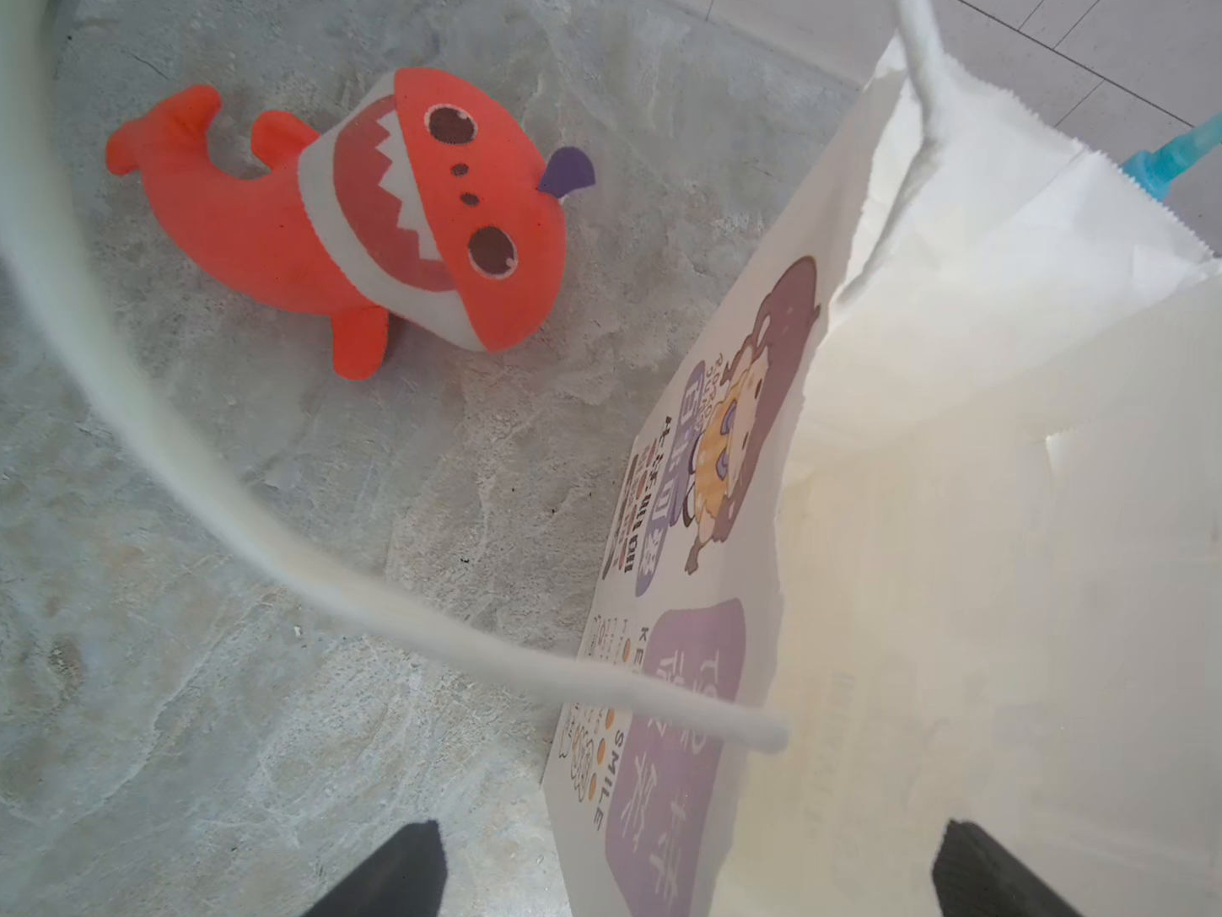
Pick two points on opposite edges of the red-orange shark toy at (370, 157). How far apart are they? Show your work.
Actual span ~ 13.2 cm
Edges: (279, 307), (424, 69)
Apparent span = sqrt((424 - 279)**2 + (307 - 69)**2) = 279 px
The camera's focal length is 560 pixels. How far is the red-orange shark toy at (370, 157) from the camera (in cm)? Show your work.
Distance = focal length * actual span / apparent span = 560 * 13.2 / 279 = 26.5 cm
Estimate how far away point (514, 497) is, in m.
0.347
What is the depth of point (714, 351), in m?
0.212
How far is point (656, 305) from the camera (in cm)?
39.7
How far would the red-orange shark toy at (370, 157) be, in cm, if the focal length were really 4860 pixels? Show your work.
Distance = focal length * actual span / apparent span = 4860 * 13.2 / 279 = 229.9 cm
